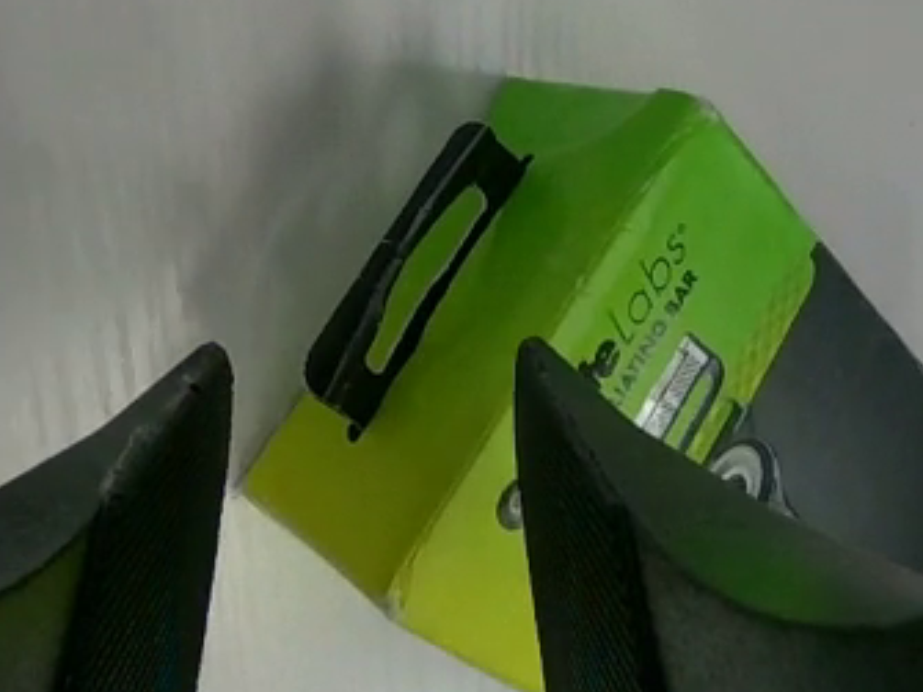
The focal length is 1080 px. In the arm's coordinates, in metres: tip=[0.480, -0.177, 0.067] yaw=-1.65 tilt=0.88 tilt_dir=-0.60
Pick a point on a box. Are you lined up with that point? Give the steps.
Box: at (607, 224)
Spot straight below the gripper: (205, 294)
Offset right in the picture ≈ 0.050 m
Offset up in the picture ≈ 0.015 m
Picture right, in the arm's axes = (cos(yaw), sin(yaw)) = (cos(-1.65), sin(-1.65)) = (-0.079, -0.997)
Picture up, in the arm's axes = (-sin(yaw), cos(yaw)) = (0.997, -0.079)
Move = offset right · picture right + offset up · picture up = 0.050 · (-0.079, -0.997) + 0.015 · (0.997, -0.079) = (0.011, -0.051) m
Goal = tip + move = (0.480, -0.177) + (0.011, -0.051) = (0.491, -0.228) m
Distance to move = √(0.011² + (-0.051)²) = 0.052 m
Lined up (within 0.02 m)? 0.052 ≥ 0.02, so no
